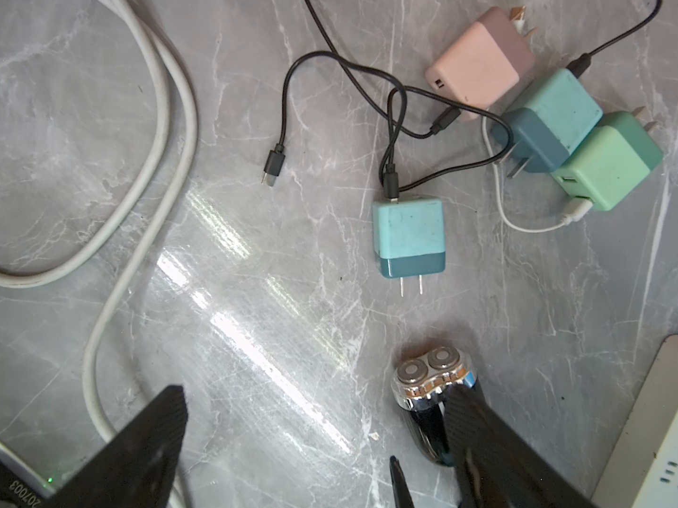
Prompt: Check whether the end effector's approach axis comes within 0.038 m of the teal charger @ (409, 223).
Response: no

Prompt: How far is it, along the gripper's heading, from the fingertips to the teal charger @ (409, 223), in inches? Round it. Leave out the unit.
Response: 4

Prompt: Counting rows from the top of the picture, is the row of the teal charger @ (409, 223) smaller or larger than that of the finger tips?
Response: smaller

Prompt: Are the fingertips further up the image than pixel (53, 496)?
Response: yes

